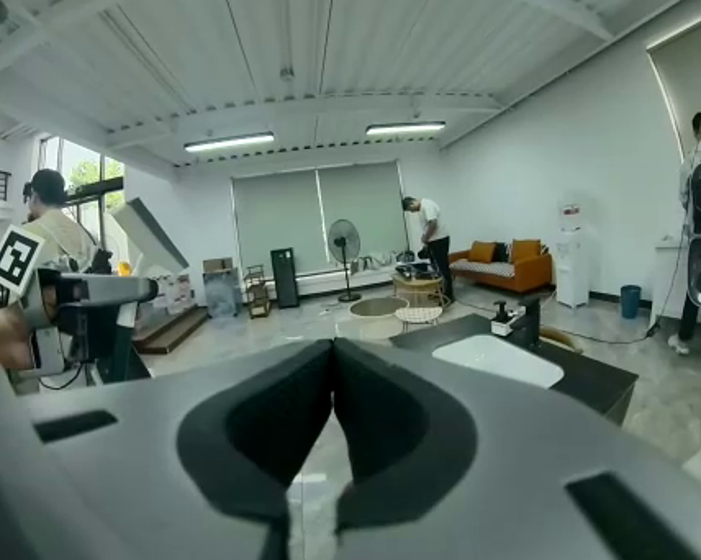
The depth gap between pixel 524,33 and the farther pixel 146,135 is 0.70 m.
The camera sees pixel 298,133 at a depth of 3.34 m.
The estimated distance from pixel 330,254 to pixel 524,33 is 4.37 m.
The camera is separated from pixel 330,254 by 4.76 m.
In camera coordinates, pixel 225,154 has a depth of 3.71 m.
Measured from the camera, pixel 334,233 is 4.23 m away.
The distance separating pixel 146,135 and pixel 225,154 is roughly 1.80 m.
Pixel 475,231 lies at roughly 4.26 m from the camera.
